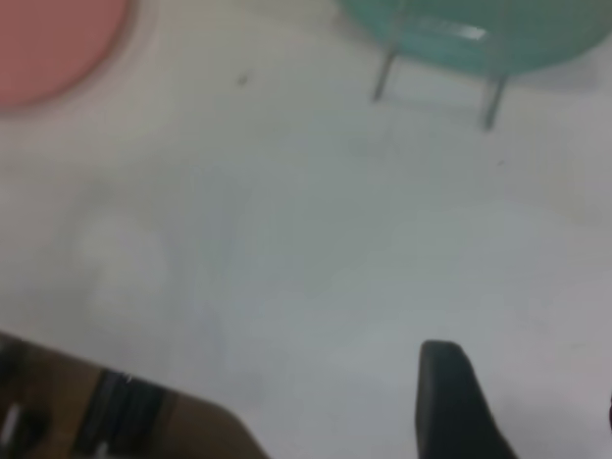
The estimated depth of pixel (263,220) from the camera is 17.0 inches.
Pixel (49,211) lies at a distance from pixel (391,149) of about 10.4 inches.
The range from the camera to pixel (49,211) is 18.1 inches.
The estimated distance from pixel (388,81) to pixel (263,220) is 5.5 inches.
